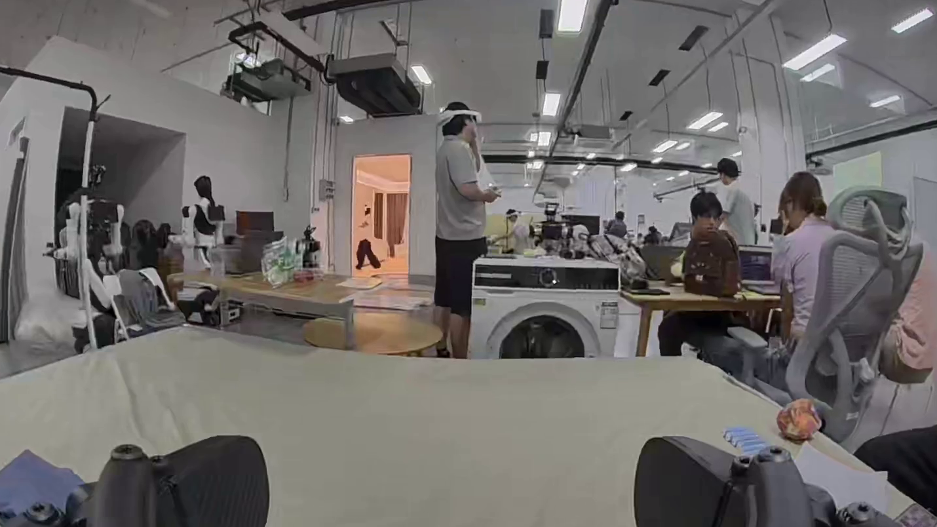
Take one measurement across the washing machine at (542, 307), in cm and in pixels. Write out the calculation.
Actual size ≈ 58.5 cm
Edge pixels: (472, 307), (620, 307)
Apparent size = 620 − 472 = 148 px
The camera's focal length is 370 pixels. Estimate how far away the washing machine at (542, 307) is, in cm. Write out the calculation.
Depth = focal length × actual size ÷ apparent size = 370 × 58.5 ÷ 148 = 146.2 cm
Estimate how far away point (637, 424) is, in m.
0.671
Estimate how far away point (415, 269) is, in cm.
649.8
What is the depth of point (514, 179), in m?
8.125
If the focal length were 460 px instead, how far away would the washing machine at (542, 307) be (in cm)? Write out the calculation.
Depth = focal length × actual size ÷ apparent size = 460 × 58.5 ÷ 148 = 181.8 cm
